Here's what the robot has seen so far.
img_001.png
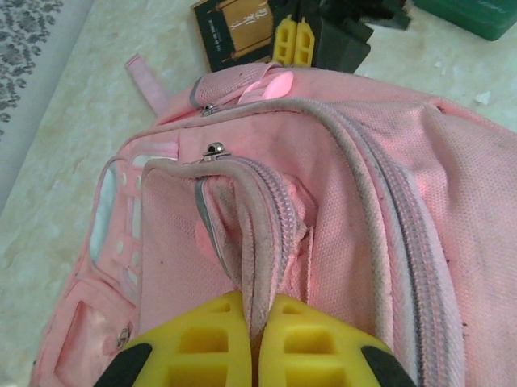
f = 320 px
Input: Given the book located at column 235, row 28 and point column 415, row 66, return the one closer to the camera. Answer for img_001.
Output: Point column 415, row 66.
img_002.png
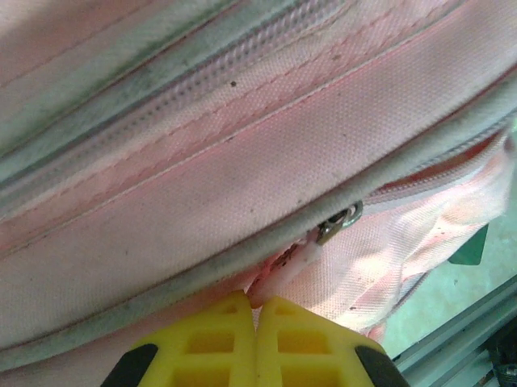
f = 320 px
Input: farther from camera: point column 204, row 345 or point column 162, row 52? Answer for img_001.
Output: Point column 162, row 52.
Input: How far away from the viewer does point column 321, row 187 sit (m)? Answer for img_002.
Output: 0.070 metres.
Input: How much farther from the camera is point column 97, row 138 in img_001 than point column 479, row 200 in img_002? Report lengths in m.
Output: 0.345 metres.
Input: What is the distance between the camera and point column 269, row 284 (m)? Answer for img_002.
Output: 0.087 metres.
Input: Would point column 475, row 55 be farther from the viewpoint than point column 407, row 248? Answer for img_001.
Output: Yes.
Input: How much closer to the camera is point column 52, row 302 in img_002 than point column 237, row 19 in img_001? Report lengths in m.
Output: 0.340 metres.
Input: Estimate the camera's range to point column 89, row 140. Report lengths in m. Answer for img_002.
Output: 0.067 metres.
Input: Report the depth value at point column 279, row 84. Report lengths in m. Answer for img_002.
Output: 0.067 metres.
